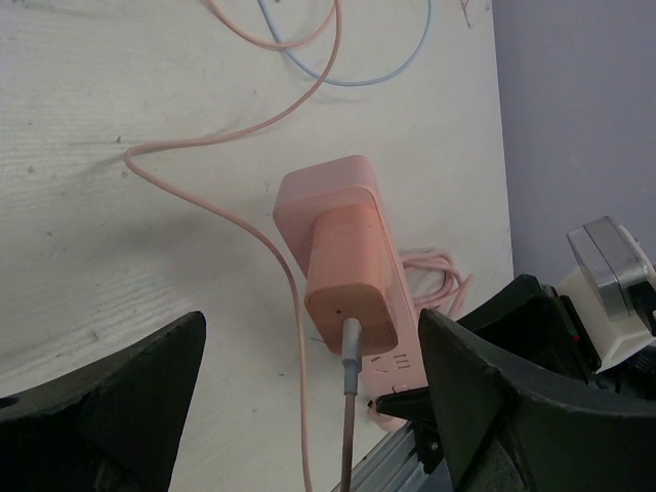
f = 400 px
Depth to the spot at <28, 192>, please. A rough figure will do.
19 cm
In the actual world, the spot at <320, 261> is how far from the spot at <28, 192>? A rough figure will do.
15 cm
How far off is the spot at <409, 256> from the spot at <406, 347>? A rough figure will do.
21 cm
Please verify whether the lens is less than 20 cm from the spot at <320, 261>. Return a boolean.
True
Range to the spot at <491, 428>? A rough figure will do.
8 cm
